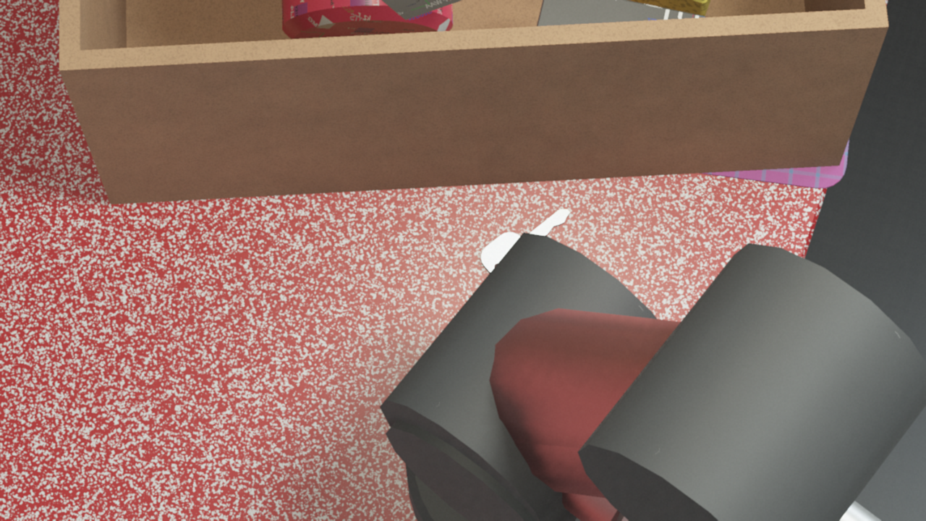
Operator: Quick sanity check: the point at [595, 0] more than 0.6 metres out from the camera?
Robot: Yes.
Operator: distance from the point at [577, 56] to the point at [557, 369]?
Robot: 0.19 metres.
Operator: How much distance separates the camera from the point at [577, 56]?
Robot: 1.17 metres.
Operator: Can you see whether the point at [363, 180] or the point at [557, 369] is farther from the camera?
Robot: The point at [363, 180].
